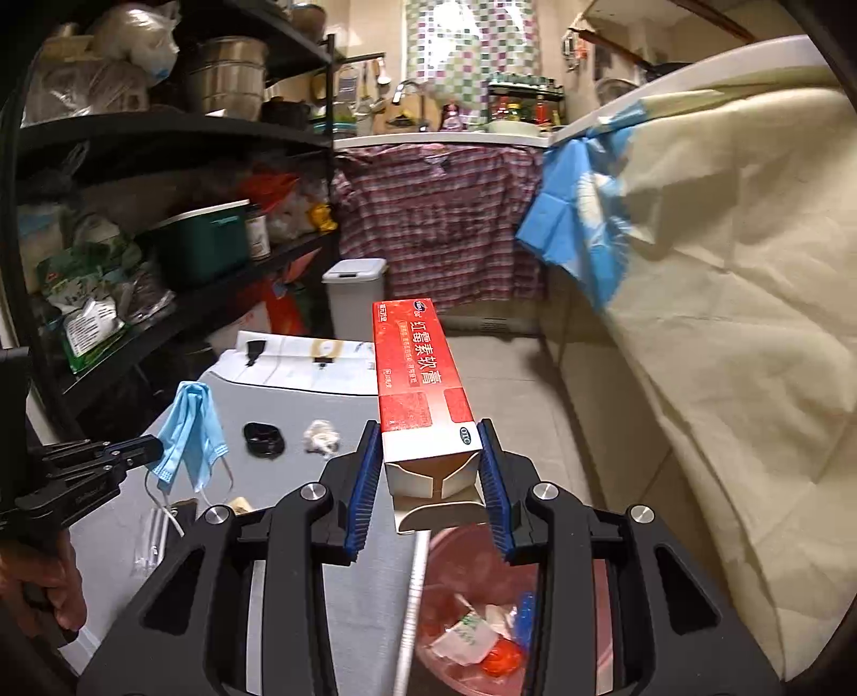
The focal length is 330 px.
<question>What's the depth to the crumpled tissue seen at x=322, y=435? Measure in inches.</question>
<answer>16.1 inches</answer>
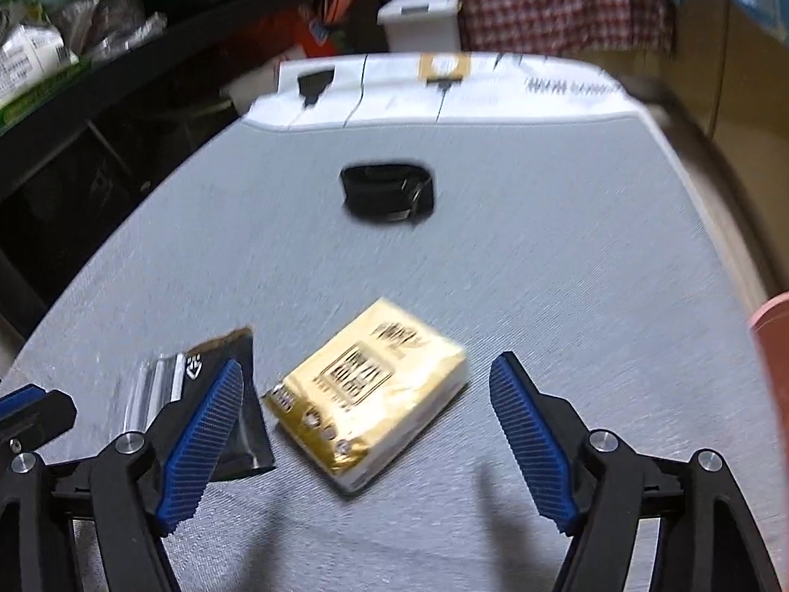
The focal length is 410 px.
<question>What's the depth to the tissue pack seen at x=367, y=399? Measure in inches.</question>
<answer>5.9 inches</answer>
